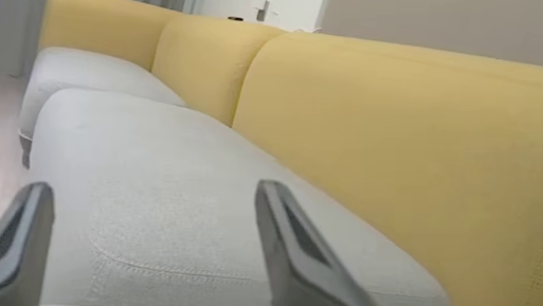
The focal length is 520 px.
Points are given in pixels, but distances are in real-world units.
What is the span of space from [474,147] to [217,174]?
0.400 metres

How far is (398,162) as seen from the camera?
3.322 ft

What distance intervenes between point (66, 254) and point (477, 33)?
1.127 meters

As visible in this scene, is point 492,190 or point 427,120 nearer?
point 492,190

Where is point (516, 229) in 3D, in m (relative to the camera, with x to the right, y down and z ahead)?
(0.329, 0.106, 0.799)

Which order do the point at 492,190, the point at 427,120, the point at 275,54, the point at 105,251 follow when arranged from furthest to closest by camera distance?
the point at 275,54
the point at 427,120
the point at 492,190
the point at 105,251

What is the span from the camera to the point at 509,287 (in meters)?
0.797

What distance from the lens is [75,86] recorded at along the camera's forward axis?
61.88 inches

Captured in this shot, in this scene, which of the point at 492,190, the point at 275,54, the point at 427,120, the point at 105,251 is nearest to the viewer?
the point at 105,251

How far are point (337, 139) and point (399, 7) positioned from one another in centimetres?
62.3

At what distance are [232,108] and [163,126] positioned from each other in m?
0.592

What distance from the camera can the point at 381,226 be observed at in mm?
1006

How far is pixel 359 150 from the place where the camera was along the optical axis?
1117mm

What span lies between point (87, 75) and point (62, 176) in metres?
1.090

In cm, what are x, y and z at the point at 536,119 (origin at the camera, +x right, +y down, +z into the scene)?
(36.3, -4.7, 82.0)

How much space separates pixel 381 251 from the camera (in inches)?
32.42

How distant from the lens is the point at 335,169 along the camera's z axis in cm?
117.0

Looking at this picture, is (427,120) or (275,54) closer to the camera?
(427,120)

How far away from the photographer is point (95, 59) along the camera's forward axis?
2232 millimetres

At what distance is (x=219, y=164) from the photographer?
957 millimetres

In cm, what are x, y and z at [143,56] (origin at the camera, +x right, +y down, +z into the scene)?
(-67.7, -51.7, 269.6)

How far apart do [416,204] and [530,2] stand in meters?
0.588
